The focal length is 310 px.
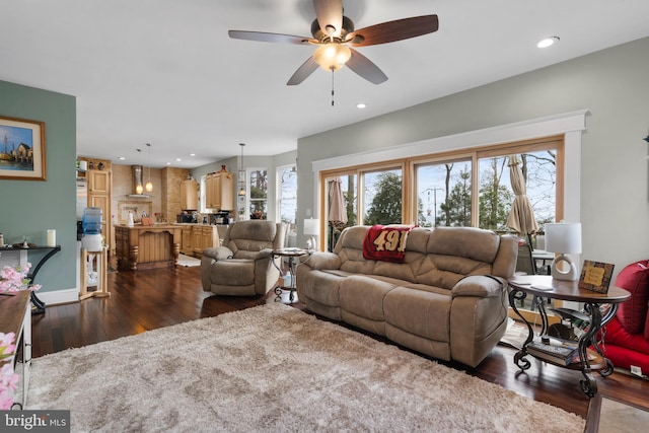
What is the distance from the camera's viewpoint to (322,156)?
5867 mm

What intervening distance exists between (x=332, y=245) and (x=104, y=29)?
4393mm

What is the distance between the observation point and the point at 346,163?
17.7 ft

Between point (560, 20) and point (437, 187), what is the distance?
2.24 metres

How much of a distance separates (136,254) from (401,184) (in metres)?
5.34

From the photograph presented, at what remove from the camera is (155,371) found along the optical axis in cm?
227

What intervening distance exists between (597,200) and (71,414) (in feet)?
14.5

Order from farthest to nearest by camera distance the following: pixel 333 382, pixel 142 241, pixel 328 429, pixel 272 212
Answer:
pixel 272 212 > pixel 142 241 > pixel 333 382 > pixel 328 429

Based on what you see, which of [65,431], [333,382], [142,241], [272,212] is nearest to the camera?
[65,431]

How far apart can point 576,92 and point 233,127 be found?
484 centimetres

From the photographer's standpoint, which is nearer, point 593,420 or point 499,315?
point 593,420

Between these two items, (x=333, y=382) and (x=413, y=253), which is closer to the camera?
(x=333, y=382)

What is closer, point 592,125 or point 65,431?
point 65,431

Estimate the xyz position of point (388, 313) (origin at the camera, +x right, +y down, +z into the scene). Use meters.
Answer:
(0.57, 0.86, 2.76)

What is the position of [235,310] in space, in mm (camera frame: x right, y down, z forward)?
(-1059, 1125, 3727)

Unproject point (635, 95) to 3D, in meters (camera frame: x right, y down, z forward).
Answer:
(2.79, -1.09, 2.81)

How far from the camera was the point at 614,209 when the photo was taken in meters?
2.90

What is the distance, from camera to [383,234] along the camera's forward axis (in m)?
3.73

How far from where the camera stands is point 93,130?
18.9 ft

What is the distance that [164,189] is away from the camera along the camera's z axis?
10.1 meters

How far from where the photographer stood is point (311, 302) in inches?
141

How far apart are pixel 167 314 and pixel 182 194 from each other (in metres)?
7.22

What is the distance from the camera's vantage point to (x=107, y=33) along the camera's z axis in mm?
2676
